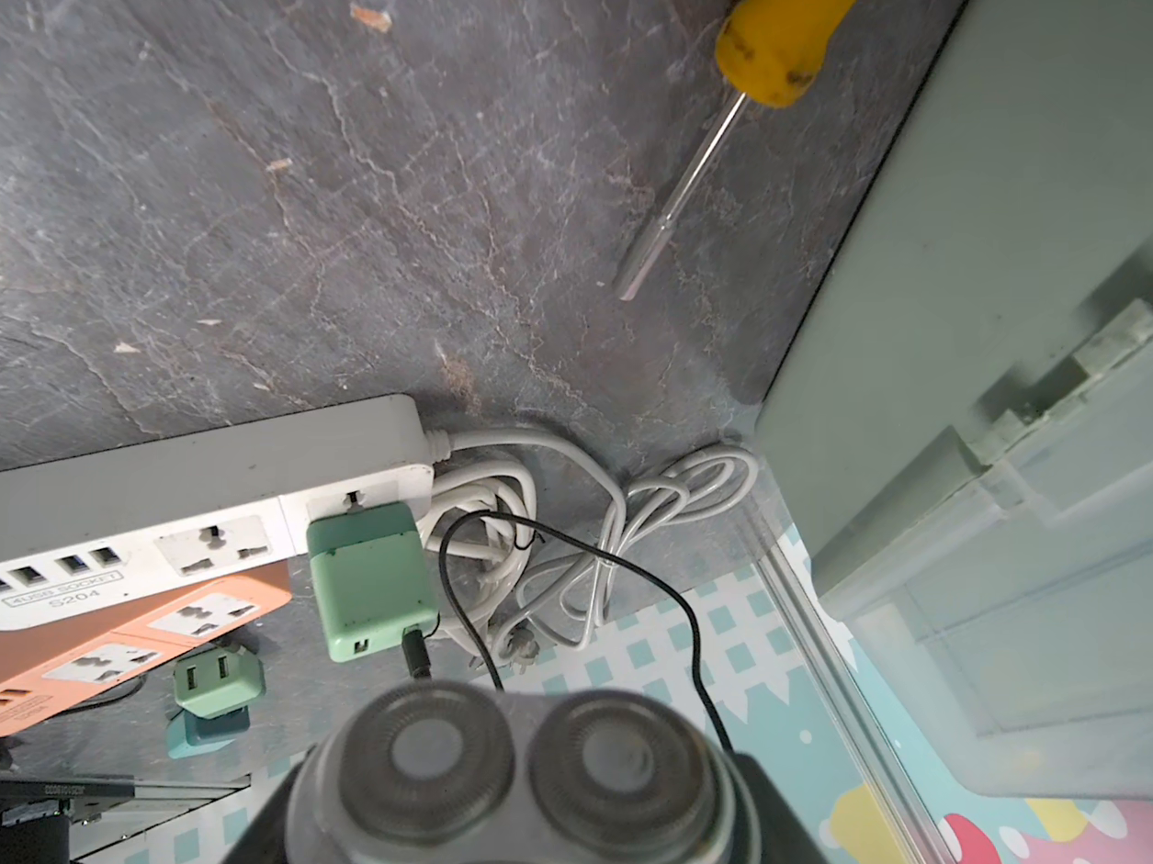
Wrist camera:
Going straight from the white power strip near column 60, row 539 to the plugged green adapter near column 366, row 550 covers four inches.
